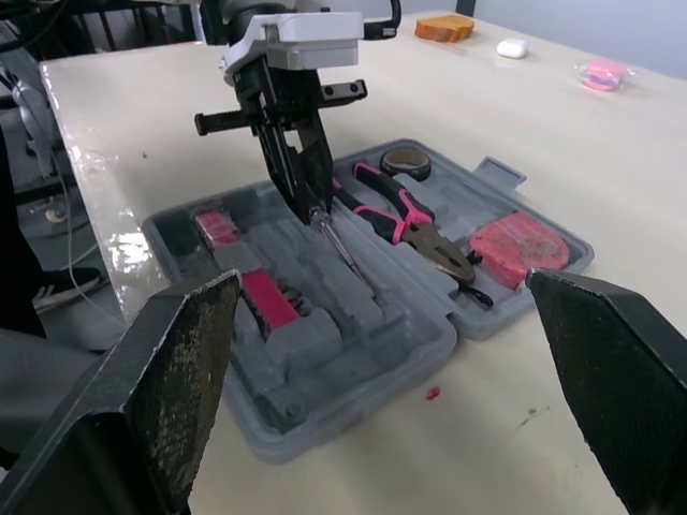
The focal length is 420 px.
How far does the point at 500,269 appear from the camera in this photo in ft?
0.875

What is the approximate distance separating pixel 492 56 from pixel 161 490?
790 millimetres

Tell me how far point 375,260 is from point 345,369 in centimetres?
7.5

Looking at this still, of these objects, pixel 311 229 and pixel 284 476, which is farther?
pixel 311 229

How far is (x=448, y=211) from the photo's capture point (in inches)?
12.72

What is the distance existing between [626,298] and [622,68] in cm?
69.4

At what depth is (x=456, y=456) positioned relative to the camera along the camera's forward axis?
0.197 meters

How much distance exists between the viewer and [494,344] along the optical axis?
0.247 m

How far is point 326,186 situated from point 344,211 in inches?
0.98

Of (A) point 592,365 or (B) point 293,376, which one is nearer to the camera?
(A) point 592,365

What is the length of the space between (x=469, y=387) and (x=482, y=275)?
81mm

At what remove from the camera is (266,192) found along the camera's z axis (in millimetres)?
308

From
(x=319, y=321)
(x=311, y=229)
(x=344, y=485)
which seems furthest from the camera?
(x=311, y=229)

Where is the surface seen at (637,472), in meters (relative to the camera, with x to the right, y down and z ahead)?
(0.047, 0.034, 0.066)

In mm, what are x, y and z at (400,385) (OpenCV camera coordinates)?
(28, 63, 204)

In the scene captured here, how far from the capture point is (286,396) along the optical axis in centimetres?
20.9

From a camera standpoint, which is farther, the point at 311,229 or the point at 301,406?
the point at 311,229

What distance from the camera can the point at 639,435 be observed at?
6.5 cm

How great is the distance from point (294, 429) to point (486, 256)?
0.164 m

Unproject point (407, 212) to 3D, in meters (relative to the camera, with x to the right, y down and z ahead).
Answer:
(0.047, -0.031, 0.308)

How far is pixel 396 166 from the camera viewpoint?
35.4 centimetres

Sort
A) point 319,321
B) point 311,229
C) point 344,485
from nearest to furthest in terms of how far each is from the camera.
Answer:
point 344,485, point 319,321, point 311,229

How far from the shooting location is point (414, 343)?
23.1 centimetres
